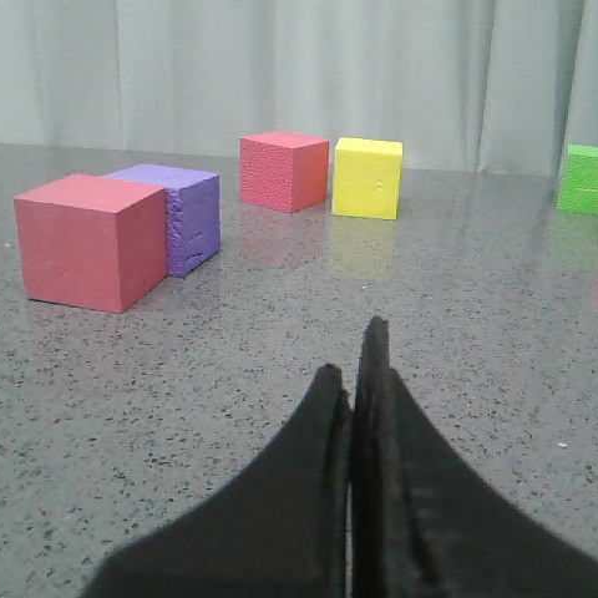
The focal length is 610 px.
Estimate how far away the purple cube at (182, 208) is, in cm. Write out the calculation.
Physical size ≈ 7.5 cm
Endpoints: (154, 164), (212, 254)
Apparent size = sqrt((212 - 154)^2 + (254 - 164)^2) = 107 px
Depth = focal length * physical size / apparent size = 610 * 7.5 / 107 = 42.8 cm
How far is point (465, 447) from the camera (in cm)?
26.1
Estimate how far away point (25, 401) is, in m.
0.27
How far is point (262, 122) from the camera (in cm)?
75.5
